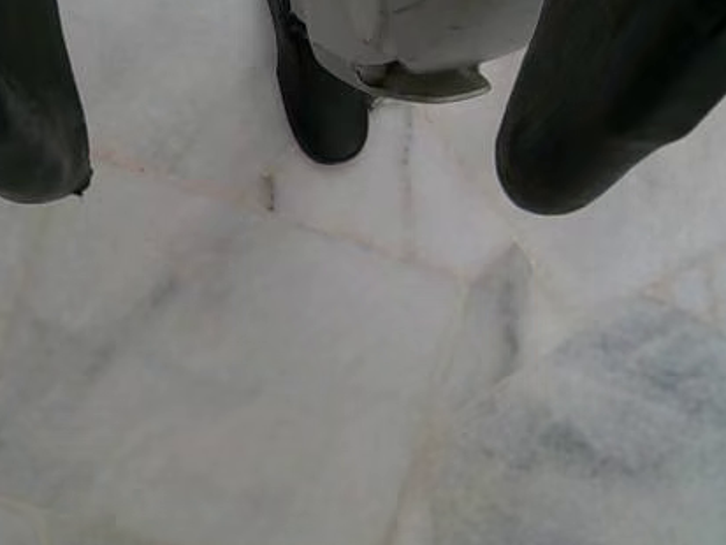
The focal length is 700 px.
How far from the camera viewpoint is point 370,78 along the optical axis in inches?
13.05

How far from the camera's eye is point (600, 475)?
0.703 metres

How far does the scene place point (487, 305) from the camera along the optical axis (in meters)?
0.674

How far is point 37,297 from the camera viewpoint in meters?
0.623

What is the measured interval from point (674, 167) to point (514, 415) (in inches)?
11.04

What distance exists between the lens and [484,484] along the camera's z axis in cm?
68.5

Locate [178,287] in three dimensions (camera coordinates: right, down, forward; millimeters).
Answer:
(-174, 14, 645)

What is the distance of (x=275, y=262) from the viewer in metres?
0.645

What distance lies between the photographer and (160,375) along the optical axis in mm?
638

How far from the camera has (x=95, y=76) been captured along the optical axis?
616mm

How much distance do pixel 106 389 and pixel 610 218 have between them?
1.646 feet

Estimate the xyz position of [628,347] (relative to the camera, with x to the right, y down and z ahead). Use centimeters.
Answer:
(25.0, 7.1, 70.1)

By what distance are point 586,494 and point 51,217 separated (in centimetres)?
56.8

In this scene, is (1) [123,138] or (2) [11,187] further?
(1) [123,138]

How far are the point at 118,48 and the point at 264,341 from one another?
0.301 meters

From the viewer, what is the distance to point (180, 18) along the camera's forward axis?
2.054 feet

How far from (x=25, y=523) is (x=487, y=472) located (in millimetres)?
436

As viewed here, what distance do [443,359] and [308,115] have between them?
0.844 feet

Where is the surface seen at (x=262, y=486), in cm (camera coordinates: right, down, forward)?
(-9.4, 19.7, 64.8)

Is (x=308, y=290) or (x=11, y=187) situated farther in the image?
(x=308, y=290)
